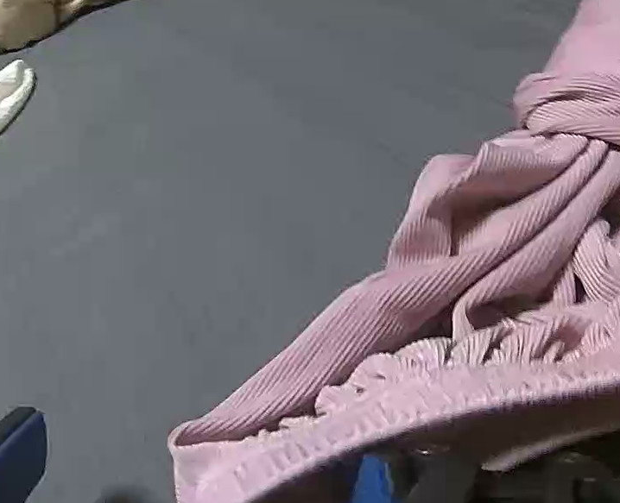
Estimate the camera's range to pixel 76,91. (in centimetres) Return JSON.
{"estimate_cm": 46.0}

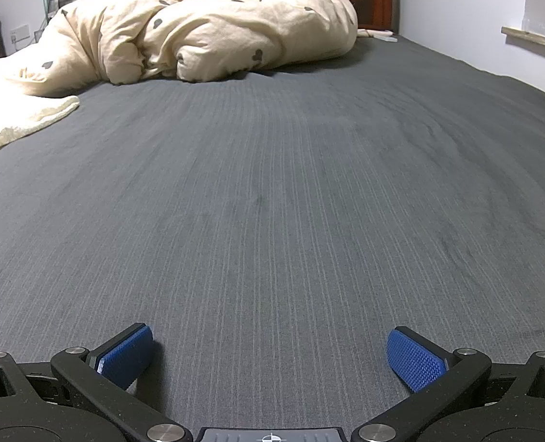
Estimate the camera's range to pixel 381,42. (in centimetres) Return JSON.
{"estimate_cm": 116.5}

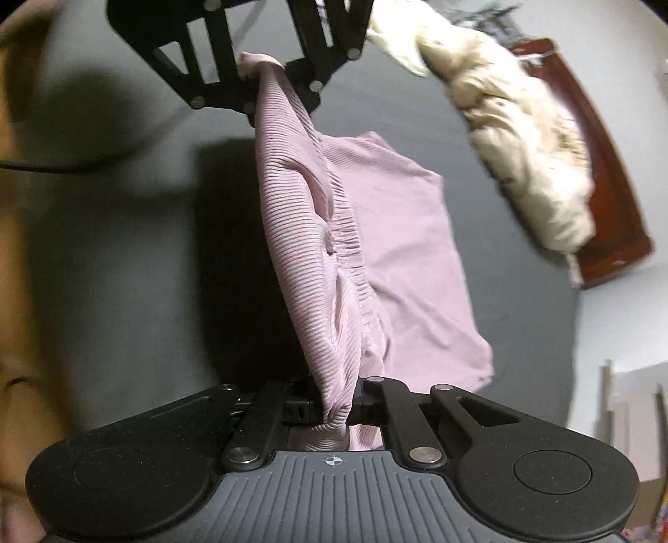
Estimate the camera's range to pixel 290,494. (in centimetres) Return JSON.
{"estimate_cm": 4.6}

